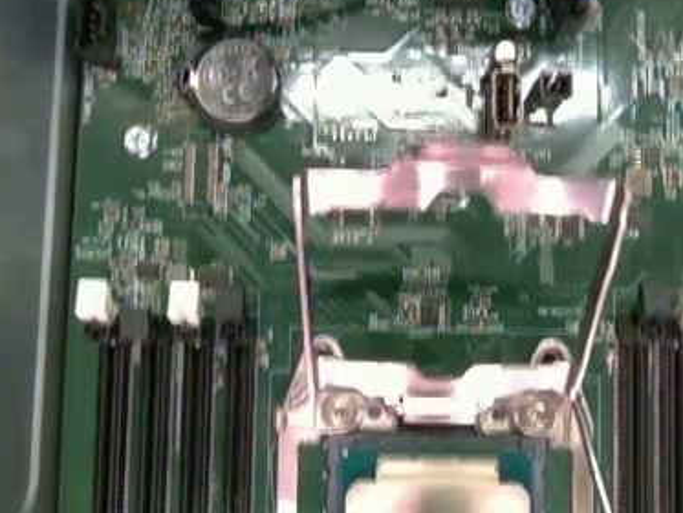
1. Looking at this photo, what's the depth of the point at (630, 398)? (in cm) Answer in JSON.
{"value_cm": 16.9}
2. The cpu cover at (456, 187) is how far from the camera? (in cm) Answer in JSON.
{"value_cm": 17.4}
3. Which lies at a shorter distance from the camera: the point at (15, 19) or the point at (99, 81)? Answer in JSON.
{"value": "point at (15, 19)"}
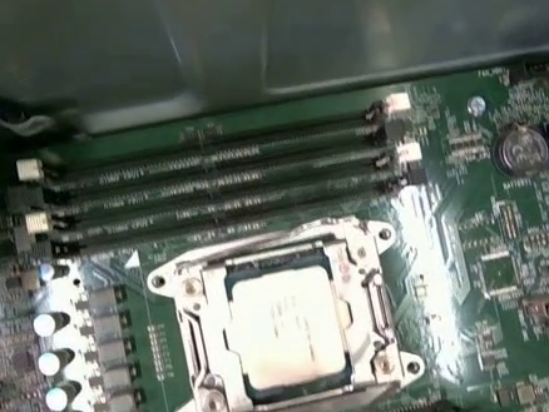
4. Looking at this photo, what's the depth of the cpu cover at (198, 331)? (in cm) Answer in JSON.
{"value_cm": 19.4}
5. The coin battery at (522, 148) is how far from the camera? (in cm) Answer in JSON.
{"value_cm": 20.7}
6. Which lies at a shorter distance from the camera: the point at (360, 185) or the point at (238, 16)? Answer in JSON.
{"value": "point at (238, 16)"}
